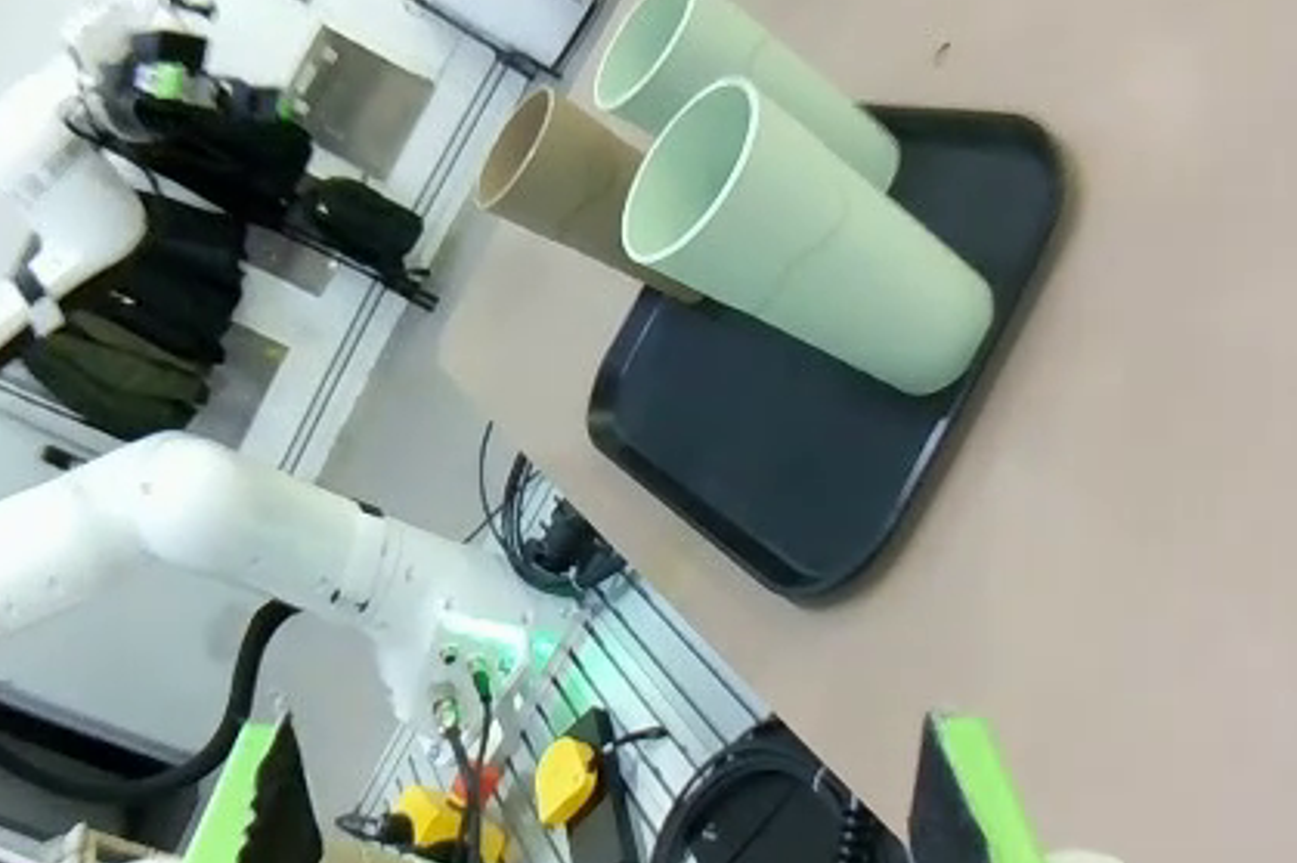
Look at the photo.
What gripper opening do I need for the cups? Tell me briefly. Somewhere near 0.075 m.
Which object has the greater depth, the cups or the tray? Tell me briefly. The tray.
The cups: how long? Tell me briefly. 0.174 m end to end.
